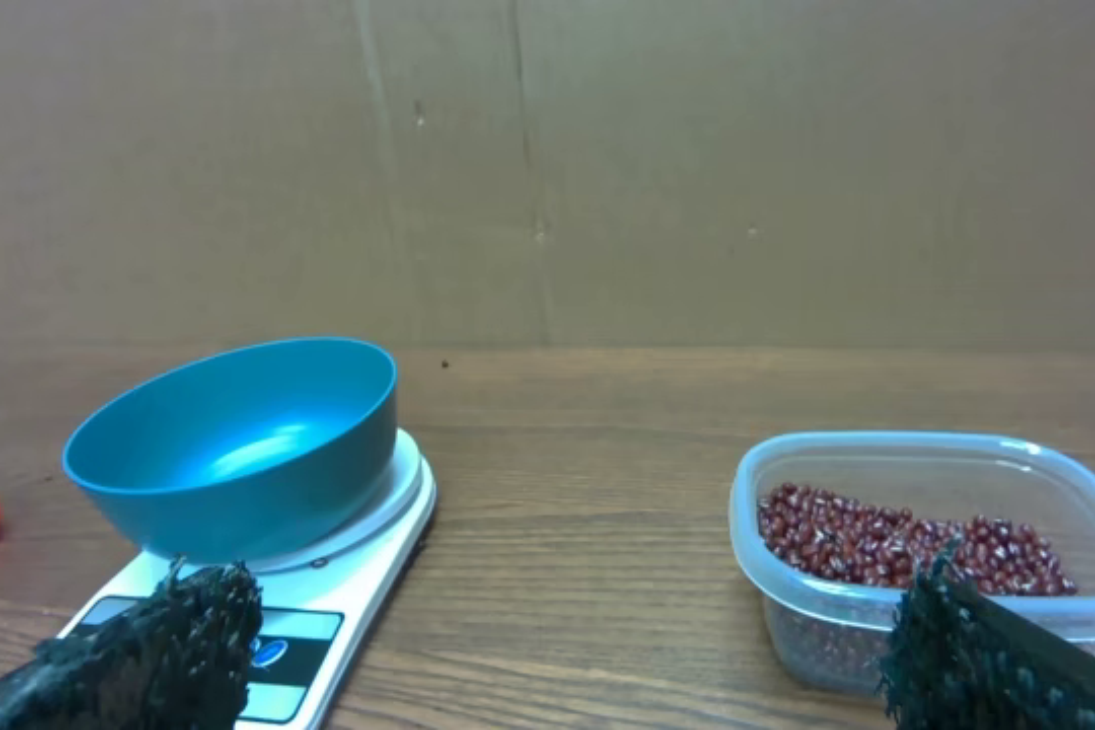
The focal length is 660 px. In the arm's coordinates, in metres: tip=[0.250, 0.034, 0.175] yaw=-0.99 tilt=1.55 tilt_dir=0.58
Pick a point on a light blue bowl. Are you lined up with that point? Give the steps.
Light blue bowl: at (230, 459)
Spot straight below the gripper: below the picture
Gap right in the picture ≈ -0.237 m
Gap up in the picture ≈ 0.274 m
Picture right, in the arm's axes = (cos(yaw), sin(yaw)) = (cos(-0.99), sin(-0.99)) = (0.549, -0.836)
Picture up, in the arm's axes = (-sin(yaw), cos(yaw)) = (0.836, 0.549)
Move = gap right × picture right + gap up × picture up = -0.237 × (0.549, -0.836) + 0.274 × (0.836, 0.549) = (0.099, 0.349) m
New position = tip + move = (0.250, 0.034) + (0.099, 0.349) = (0.349, 0.383) m
Length of the move = √(0.099² + 0.349²) = 0.363 m
Lined up (within 0.02 m)? 0.363 ≥ 0.02, so no
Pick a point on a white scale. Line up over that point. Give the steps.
White scale: at (329, 585)
Spot straight below the gripper: below the picture
Gap right in the picture ≈ -0.144 m
Gap up in the picture ≈ 0.183 m
Picture right, in the arm's axes = (cos(yaw), sin(yaw)) = (cos(-0.99), sin(-0.99)) = (0.549, -0.836)
Picture up, in the arm's axes = (-sin(yaw), cos(yaw)) = (0.836, 0.549)
Move = gap right × picture right + gap up × picture up = -0.144 × (0.549, -0.836) + 0.183 × (0.836, 0.549) = (0.074, 0.221) m
New position = tip + move = (0.250, 0.034) + (0.074, 0.221) = (0.324, 0.255) m
Length of the move = √(0.074² + 0.221²) = 0.233 m
Lined up already (within 0.02 m)? 0.233 ≥ 0.02, so no
